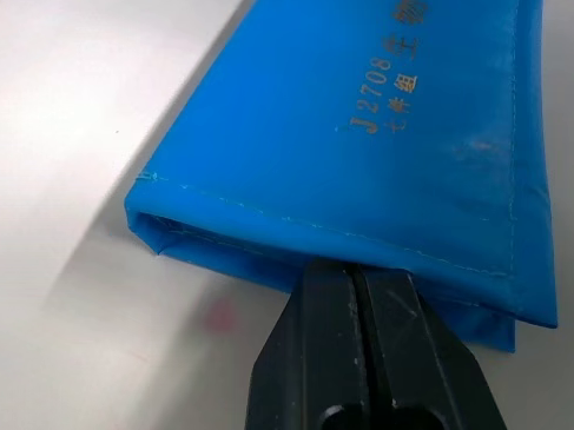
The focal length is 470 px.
Camera distance of the point at column 126, row 309? -> 10.3 centimetres
What distance separates the point at column 136, row 302 from the camera? -> 10.4 centimetres
When you look at this picture and think about how far things are from the camera, which would you say is nearer, the point at column 86, row 21 or the point at column 431, row 53? -> The point at column 431, row 53
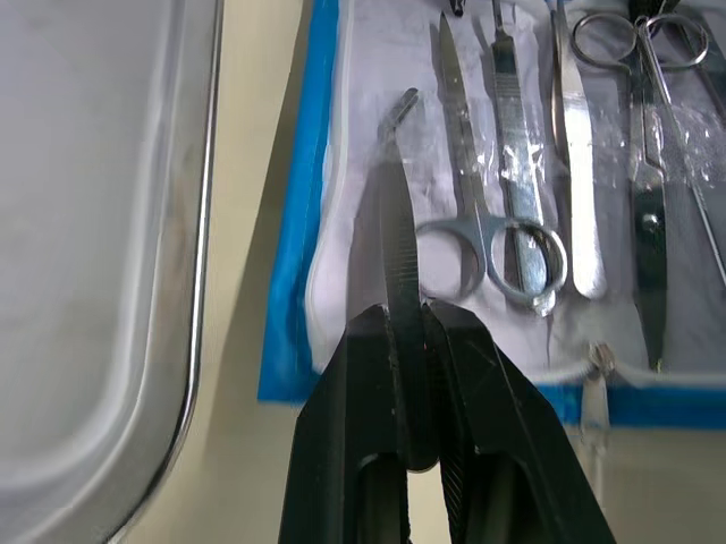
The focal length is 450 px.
Camera distance of the point at column 253, row 84? -> 16.9 centimetres
What distance separates the point at column 126, row 457 from the camera? -> 11.9 centimetres
When you look at this picture and think about how far things are from the camera, which would you say is nearer, the point at column 292, row 73 or the point at column 470, row 296? -> The point at column 470, row 296
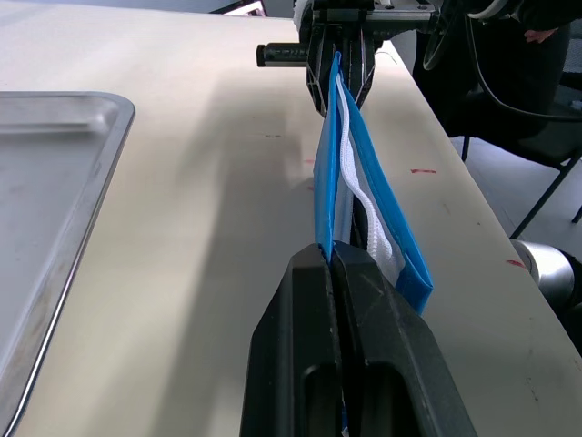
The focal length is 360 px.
Camera distance of the point at column 33, row 276? -> 18.9 centimetres
What distance separates the point at column 360, row 80 from the camera? -> 20.3 centimetres
When you look at this picture and think about how far things are from the camera, which would you say is nearer, the point at column 499, row 273 or the point at column 157, row 412? -> The point at column 157, row 412
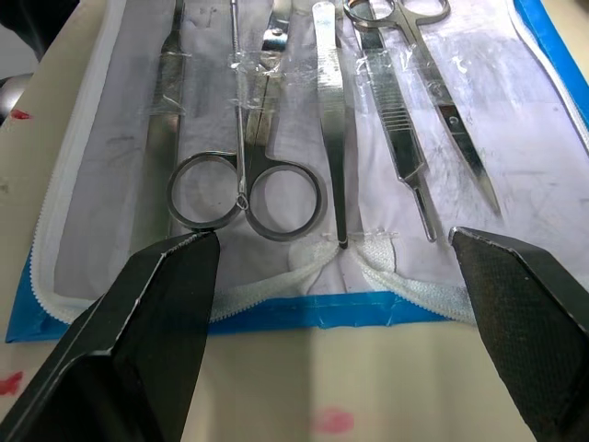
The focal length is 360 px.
Camera distance of the point at column 106, row 202? -> 10.9 centimetres
What distance separates the point at column 258, row 247 from the camera? -> 10.2 centimetres
When you look at this picture and think about how far things are from the camera, which would you say is nearer, the point at column 225, row 323 or the point at column 197, row 35? -> The point at column 225, row 323
